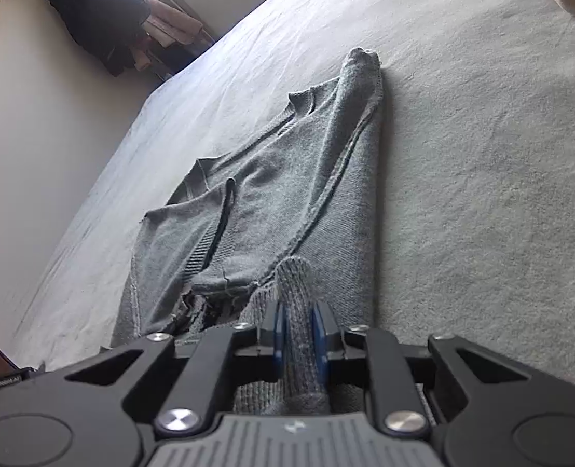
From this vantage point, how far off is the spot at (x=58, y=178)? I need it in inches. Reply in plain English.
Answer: Close to 73.6 inches.
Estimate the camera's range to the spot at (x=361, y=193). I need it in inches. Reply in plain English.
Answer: Depth: 8.1 inches.
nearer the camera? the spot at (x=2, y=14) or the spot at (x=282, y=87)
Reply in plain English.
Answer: The nearer one is the spot at (x=282, y=87).
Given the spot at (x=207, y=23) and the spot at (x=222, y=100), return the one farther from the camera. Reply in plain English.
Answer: The spot at (x=207, y=23), it's more distant.
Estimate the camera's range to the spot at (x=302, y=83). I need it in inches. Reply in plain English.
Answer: The spot at (x=302, y=83) sits about 16.4 inches away.
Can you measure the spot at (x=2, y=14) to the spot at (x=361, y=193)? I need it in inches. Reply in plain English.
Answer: 108.5 inches or so.
